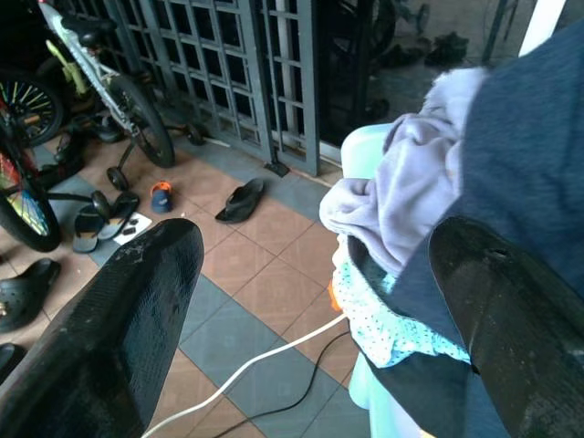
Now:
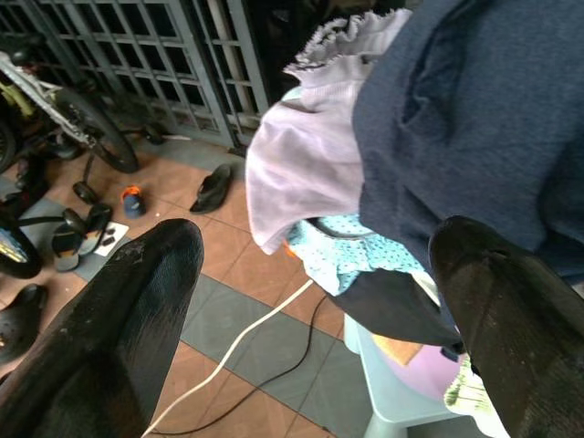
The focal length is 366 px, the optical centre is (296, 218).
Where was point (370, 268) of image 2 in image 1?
[433, 352]
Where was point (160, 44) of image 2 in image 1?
[222, 50]
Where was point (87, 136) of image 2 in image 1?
[132, 124]
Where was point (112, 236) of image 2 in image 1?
[134, 227]
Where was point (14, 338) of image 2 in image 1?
[17, 309]
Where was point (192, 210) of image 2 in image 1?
[217, 217]
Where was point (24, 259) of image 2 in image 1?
[45, 232]
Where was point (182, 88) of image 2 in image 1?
[233, 96]
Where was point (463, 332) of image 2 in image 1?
on the gripper
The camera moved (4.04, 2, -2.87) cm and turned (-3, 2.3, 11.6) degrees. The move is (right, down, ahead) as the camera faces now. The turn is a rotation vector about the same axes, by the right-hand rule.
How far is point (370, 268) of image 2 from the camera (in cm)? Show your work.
Match in image 1: (433, 352)
Lens distortion: small
With the camera's turn undone = (433, 352) rotated by (3, -2.3, -11.6) degrees = (436, 301)
Disparity in x = 436 − 370 = 66 px
Pixels from centre = 436 − 296 = 140 px
Depth = (focal length × move right − pixels from centre × move ahead) / disparity = (366 × 4.04 − 140 × (-2.87)) / 66 = (1478.64 − (-401.8)) / 66 = 1880.44 / 66 = 28.5 cm
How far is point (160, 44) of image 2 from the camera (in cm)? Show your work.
Match in image 1: (222, 50)
Lens distortion: small
With the camera's turn undone = (222, 50) rotated by (3, -2.3, -11.6) degrees = (169, 45)
Disparity in x = 169 − 160 = 9 px, too small to triangulate
Depth ≈ 118.3 cm
